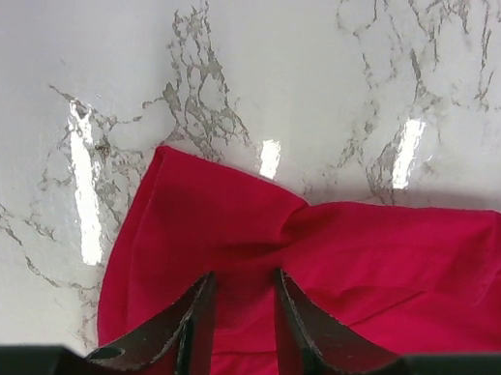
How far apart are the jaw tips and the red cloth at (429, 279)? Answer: 8.9 cm from the fingertips.
